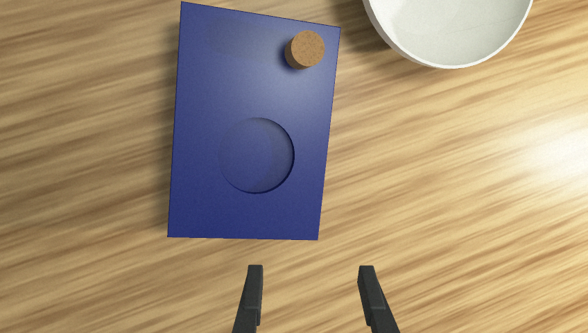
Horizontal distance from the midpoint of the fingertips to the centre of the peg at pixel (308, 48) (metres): 0.087
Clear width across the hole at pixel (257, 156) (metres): 0.039
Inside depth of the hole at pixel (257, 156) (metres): 0.005
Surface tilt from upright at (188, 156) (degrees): 90
